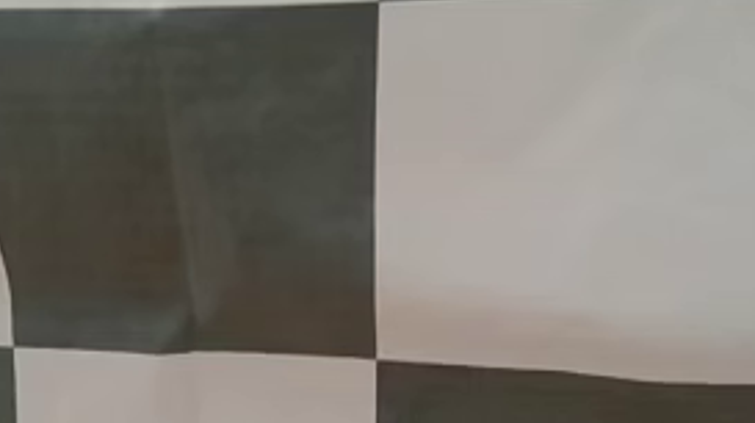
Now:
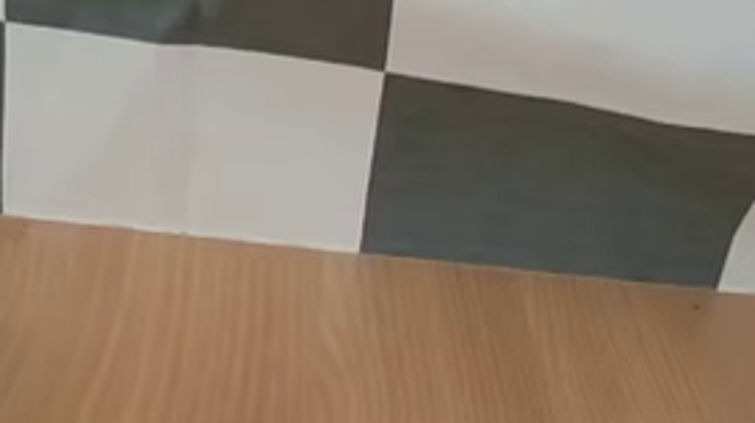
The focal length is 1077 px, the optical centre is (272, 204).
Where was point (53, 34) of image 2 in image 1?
[60, 354]
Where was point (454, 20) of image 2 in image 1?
[439, 308]
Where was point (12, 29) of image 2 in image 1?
[20, 353]
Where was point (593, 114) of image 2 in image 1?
[580, 380]
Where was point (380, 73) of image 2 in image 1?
[372, 361]
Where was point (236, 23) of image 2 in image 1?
[231, 329]
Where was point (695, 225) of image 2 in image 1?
out of view
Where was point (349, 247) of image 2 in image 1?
out of view
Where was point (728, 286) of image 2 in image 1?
out of view
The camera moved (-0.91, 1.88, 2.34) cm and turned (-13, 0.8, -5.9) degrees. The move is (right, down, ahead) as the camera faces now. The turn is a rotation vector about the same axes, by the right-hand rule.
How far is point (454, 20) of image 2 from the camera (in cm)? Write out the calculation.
Same point in image 1: (439, 308)
Lens distortion: small
Without the rotation = (439, 308) rotated by (13, -0.8, 5.9) degrees = (425, 79)
Disparity in y = 79 - 20 = 59 px
Pixels from centre = 79 - 204 = -125 px
Depth = (focal length * move down - pixels from centre * move ahead) / disparity = (1077 * 1.88 - (-125) * 2.34) / 59 = (2024.76 - (-292.5)) / 59 = 2317.26 / 59 = 39.3 cm
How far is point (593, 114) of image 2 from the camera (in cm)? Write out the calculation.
Same point in image 1: (580, 380)
Lens distortion: small
Without the rotation = (580, 380) rotated by (13, -0.8, 5.9) degrees = (553, 164)
Disparity in y = 164 - 114 = 50 px
Pixels from centre = 164 - 204 = -40 px
Depth = (focal length * move down - pixels from centre * move ahead) / disparity = (1077 * 1.88 - (-40) * 2.34) / 50 = (2024.76 - (-93.6)) / 50 = 2118.36 / 50 = 42.4 cm
